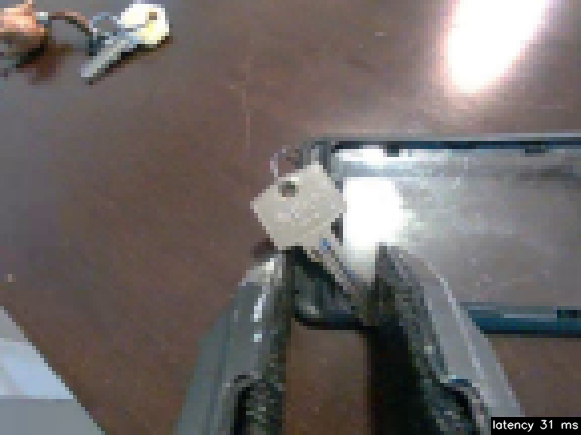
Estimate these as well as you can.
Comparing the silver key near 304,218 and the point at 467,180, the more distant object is the point at 467,180.
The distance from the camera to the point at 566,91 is 14.6 cm.
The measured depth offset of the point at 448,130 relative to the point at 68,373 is 2.7 cm.
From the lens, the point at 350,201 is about 13.3 cm away.
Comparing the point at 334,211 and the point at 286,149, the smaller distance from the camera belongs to the point at 334,211.
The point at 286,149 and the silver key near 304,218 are 5.0 cm apart.
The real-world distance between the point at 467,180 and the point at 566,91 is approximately 6.1 cm.
